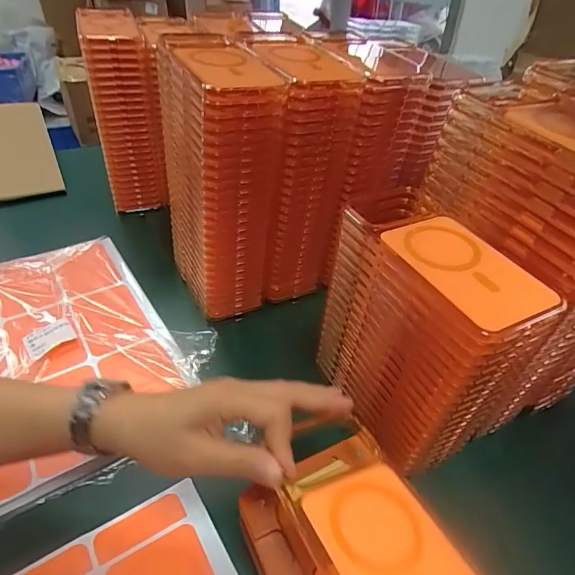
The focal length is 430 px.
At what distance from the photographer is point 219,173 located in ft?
1.305

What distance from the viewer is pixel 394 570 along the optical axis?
229 millimetres

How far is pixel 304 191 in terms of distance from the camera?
18.27 inches

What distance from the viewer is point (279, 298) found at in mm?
556

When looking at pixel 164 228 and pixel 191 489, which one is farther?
pixel 164 228

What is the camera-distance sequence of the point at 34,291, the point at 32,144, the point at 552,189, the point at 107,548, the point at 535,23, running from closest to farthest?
1. the point at 552,189
2. the point at 107,548
3. the point at 34,291
4. the point at 32,144
5. the point at 535,23

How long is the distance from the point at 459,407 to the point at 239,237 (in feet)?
0.876

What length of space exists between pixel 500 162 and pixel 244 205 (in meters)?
0.232

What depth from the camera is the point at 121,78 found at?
58.9 centimetres

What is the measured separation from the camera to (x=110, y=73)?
578 mm

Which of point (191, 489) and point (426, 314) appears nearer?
point (426, 314)

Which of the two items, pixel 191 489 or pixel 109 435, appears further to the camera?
pixel 191 489

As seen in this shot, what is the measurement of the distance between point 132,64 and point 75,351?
39.4 cm

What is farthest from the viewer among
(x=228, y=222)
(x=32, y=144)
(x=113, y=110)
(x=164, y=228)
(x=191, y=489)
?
(x=32, y=144)

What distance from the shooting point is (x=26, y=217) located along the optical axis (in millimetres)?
738

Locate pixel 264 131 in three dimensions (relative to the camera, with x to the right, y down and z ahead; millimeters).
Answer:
(-21, -142, 389)

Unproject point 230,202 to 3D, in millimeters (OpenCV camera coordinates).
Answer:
(-56, -84, 420)

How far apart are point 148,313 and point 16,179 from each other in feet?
3.063

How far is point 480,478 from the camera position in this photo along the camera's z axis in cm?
50.9

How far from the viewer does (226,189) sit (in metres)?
0.412

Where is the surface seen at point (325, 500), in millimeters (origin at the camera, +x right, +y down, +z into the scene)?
(23, 127, 255)

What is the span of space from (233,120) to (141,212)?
425 mm

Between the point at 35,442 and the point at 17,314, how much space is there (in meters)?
0.280
